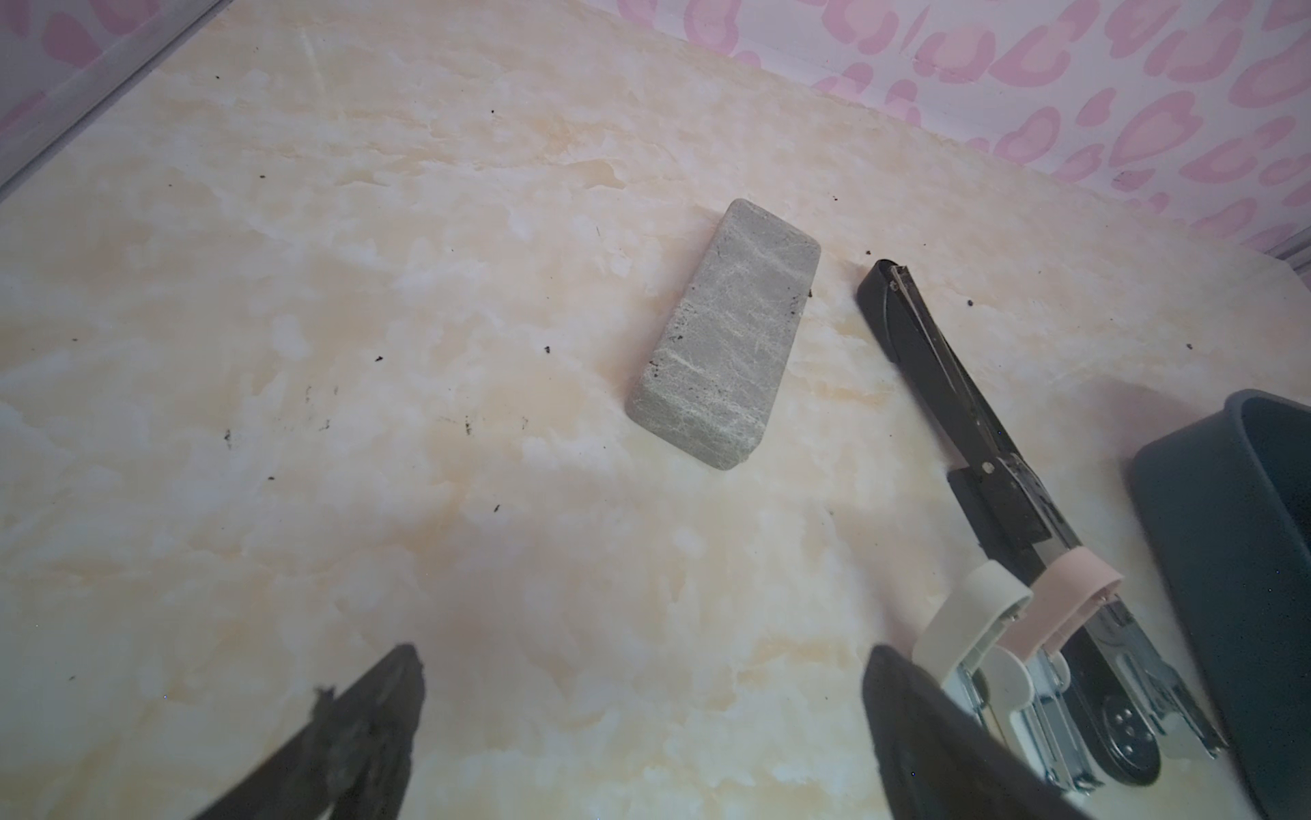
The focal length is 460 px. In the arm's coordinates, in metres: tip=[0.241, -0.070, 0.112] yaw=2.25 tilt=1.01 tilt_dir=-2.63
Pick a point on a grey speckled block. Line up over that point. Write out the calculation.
Grey speckled block: at (724, 333)
Spot straight below the gripper: (566, 685)
Error right in the picture ≈ 0.068 m
Error up in the picture ≈ 0.148 m
Picture right, in the arm's axes = (cos(yaw), sin(yaw)) = (cos(2.25), sin(2.25)) = (-0.628, 0.778)
Picture up, in the arm's axes = (-sin(yaw), cos(yaw)) = (-0.778, -0.628)
Move = error right × picture right + error up × picture up = 0.068 × (-0.628, 0.778) + 0.148 × (-0.778, -0.628) = (-0.158, -0.040) m
Goal = tip + move = (0.241, -0.070) + (-0.158, -0.040) = (0.083, -0.110) m
Distance to move = √((-0.158)² + (-0.040)²) = 0.163 m
Lined up to begin with (within 0.02 m)? 0.163 ≥ 0.02, so no
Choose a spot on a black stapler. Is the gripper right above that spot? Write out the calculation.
Black stapler: at (958, 397)
Spot straight below the gripper: (566, 685)
Error right in the picture ≈ 0.221 m
Error up in the picture ≈ 0.138 m
Picture right, in the arm's axes = (cos(yaw), sin(yaw)) = (cos(2.25), sin(2.25)) = (-0.628, 0.778)
Picture up, in the arm's axes = (-sin(yaw), cos(yaw)) = (-0.778, -0.628)
Move = error right × picture right + error up × picture up = 0.221 × (-0.628, 0.778) + 0.138 × (-0.778, -0.628) = (-0.246, 0.085) m
Goal = tip + move = (0.241, -0.070) + (-0.246, 0.085) = (-0.005, 0.015) m
Distance to move = √((-0.246)² + 0.085²) = 0.260 m
Lined up (within 0.02 m)? 0.260 ≥ 0.02, so no
